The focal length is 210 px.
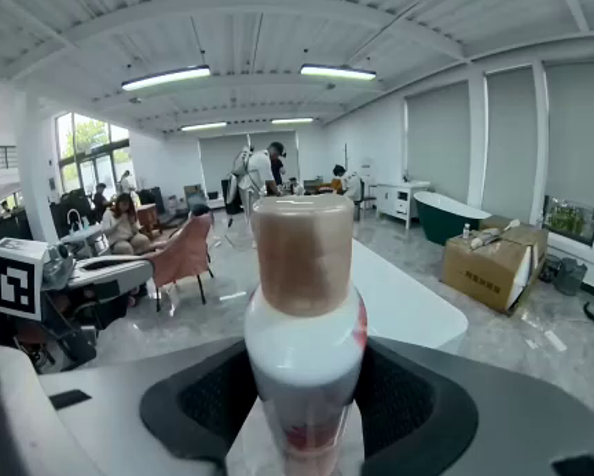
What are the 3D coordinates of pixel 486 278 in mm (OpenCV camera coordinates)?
(1639, 360, 1400)

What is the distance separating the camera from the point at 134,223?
7.551 ft

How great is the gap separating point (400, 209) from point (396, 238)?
2.754ft

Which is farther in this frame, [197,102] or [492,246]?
[197,102]

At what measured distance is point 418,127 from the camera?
11.132 ft

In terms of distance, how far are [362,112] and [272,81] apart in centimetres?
288.2

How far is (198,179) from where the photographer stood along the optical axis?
228.57 inches

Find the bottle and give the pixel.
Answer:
(303, 329)

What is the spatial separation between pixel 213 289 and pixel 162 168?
16.880ft

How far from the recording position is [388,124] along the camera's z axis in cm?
409.3

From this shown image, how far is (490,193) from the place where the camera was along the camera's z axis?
2.322 metres

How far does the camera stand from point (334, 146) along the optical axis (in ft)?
19.813

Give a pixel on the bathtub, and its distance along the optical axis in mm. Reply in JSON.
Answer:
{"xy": [443, 223], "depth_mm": 2594}

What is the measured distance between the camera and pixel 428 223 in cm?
288.7

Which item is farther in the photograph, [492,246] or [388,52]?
[388,52]

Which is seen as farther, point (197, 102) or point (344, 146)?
point (344, 146)

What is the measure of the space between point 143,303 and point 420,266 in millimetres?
3312

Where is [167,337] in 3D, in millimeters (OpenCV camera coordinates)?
(-1152, 874, 1586)

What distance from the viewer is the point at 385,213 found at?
450.5 centimetres
